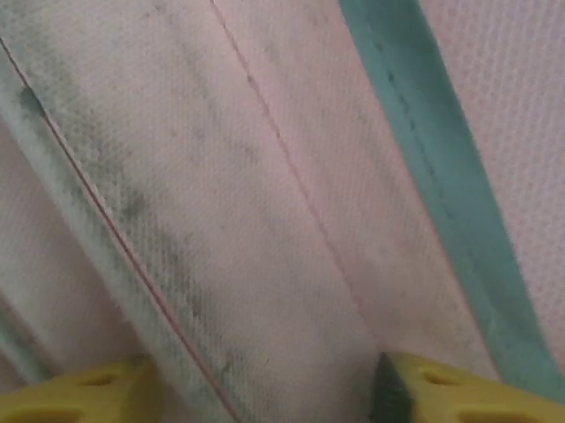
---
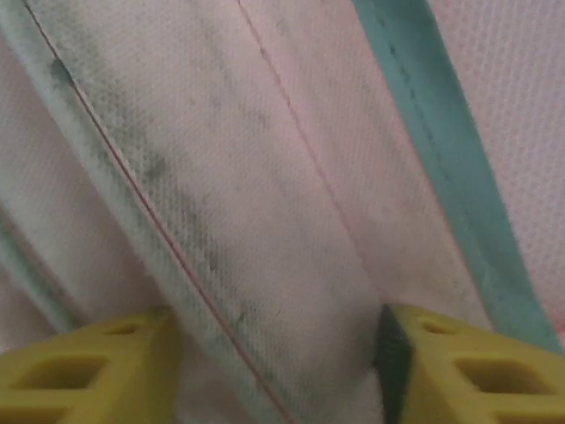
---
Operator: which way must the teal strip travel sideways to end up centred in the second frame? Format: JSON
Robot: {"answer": "left"}
